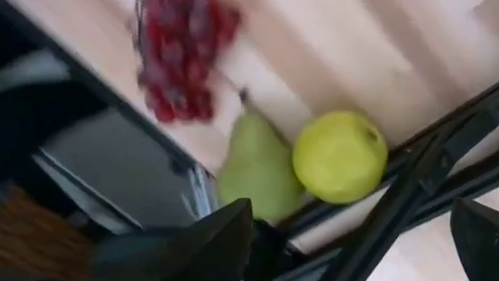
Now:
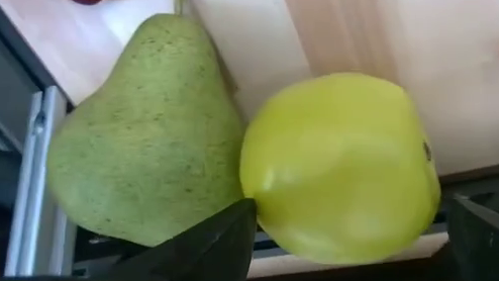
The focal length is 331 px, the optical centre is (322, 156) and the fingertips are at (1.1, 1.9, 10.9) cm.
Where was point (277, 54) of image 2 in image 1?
[295, 113]
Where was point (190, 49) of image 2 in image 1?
[259, 127]
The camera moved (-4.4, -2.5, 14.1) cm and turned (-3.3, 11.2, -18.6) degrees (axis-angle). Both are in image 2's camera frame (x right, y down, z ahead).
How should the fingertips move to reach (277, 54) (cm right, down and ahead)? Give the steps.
Same point in image 1: (295, 113)
Lens distortion: small
Without the rotation = (295, 113) rotated by (3.3, -11.2, 18.6) degrees = (248, 75)
Shift in x = 248 - 277 = -29 px
Pixels from centre = 248 - 322 = -74 px
Depth = (focal length * move right - pixels from centre * move ahead) / shift = (331 * (-4.4) - (-74) * 14.1) / (-29) = (-1456.4 - (-1043.4)) / (-29) = -413 / (-29) = 14.2 cm
Right of the camera = (x - centre x) * depth / focal length = (277 - 322) * 14.2 / 331 = -1.9 cm
Down from the camera = (y - centre y) * depth / focal length = (54 - 156) * 14.2 / 331 = -4.4 cm
Offset = (right, down, depth) - fingertips = (-1.9, -4.4, 14.2) - (1.1, 1.9, 10.9) = (-3.0, -6.3, 3.3) cm
Between the fingers? no
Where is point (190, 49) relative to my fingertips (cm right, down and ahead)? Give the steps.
Same point in image 1: (259, 127)
Lens distortion: small
Without the rotation = (259, 127) rotated by (3.3, -11.2, 18.6) degrees = (206, 75)
Shift in y = 75 - 49 = 26 px
Pixels from centre = 75 - 156 = -81 px
Depth = (focal length * move down - pixels from centre * move ahead) / shift = (331 * (-2.5) - (-81) * 14.1) / 26 = (-827.5 - (-1142.1)) / 26 = 314.6 / 26 = 12.1 cm
Right of the camera = (x - centre x) * depth / focal length = (190 - 322) * 12.1 / 331 = -4.8 cm
Down from the camera = (y - centre y) * depth / focal length = (49 - 156) * 12.1 / 331 = -3.9 cm
Offset = (right, down, depth) - fingertips = (-4.8, -3.9, 12.1) - (1.1, 1.9, 10.9) = (-5.9, -5.8, 1.2) cm
Between the fingers? no
